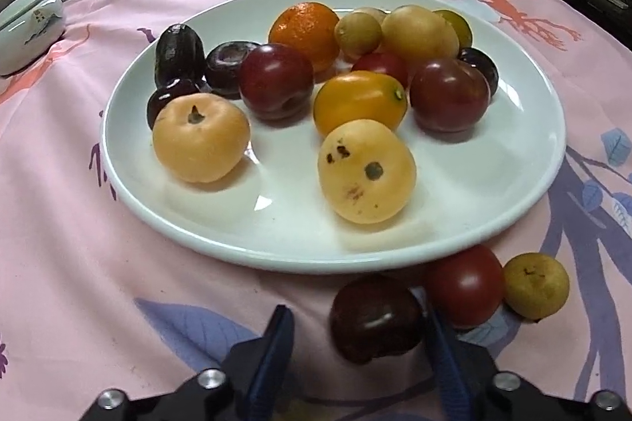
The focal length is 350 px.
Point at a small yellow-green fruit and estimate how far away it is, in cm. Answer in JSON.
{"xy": [536, 286], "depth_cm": 11.6}
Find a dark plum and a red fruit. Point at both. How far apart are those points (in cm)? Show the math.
Dark plum: at (376, 326), depth ≈ 10.7 cm
Red fruit: at (465, 284), depth ≈ 11.4 cm
Gap across the image ≈ 3.3 cm
Depth gap = 11.4 - 10.7 = 0.7 cm
Straight-line distance = sqrt(gap across the image^2 + depth gap^2) = sqrt(3.3^2 + 0.7^2) = 3.4 cm
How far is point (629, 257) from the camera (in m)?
0.148
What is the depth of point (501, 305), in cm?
13.2
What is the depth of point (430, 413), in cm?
10.9
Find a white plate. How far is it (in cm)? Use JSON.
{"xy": [273, 255], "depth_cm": 10.4}
